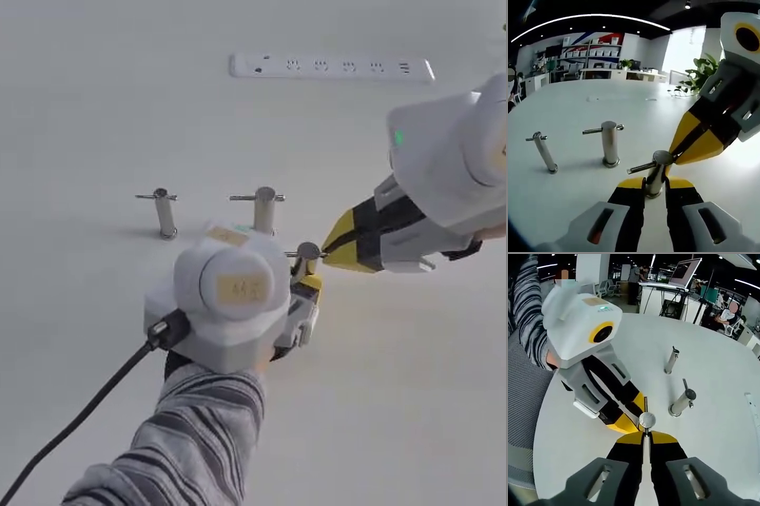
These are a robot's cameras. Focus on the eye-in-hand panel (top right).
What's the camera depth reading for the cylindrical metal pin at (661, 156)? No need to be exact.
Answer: Around 4 inches.
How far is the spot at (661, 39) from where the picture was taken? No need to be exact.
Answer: Looks like 148 inches.
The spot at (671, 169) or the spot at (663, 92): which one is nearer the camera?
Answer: The spot at (671, 169), I think.
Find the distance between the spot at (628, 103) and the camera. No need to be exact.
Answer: About 16 inches.
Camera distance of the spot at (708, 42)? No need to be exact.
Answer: 67 inches from the camera.
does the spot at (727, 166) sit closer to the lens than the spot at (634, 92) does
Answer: yes
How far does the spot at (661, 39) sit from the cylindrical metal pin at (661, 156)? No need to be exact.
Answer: Somewhere around 215 inches.
